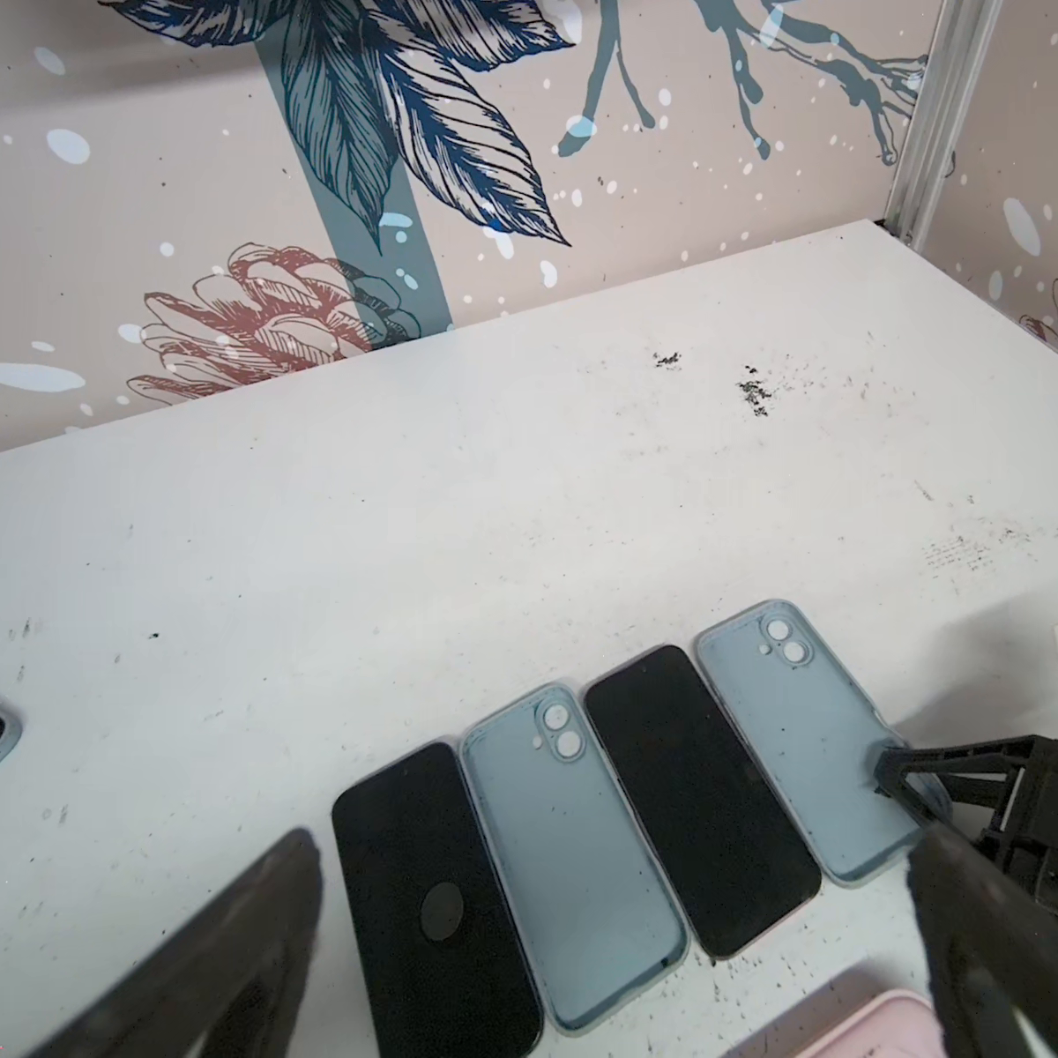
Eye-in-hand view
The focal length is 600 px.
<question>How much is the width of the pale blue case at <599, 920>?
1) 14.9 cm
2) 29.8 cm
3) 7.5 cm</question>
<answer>3)</answer>
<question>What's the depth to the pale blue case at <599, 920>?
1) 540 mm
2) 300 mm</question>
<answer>2)</answer>
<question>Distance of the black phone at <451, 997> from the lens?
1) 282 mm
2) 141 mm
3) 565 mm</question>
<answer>1)</answer>
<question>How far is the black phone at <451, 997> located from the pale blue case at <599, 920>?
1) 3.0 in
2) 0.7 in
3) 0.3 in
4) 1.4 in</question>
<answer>1)</answer>
